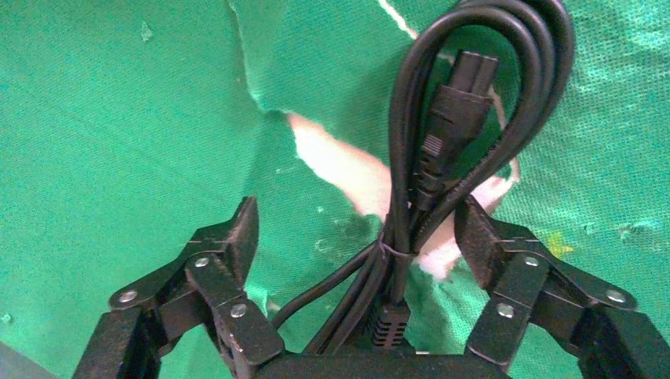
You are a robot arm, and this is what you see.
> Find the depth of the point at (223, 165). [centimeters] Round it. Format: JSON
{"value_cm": 19}
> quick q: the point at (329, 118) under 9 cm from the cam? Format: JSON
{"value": false}
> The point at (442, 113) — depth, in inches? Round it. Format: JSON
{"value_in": 5}
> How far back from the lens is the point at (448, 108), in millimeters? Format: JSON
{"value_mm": 126}
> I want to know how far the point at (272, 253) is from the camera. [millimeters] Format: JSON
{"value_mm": 211}
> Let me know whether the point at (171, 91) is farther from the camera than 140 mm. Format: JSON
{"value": true}
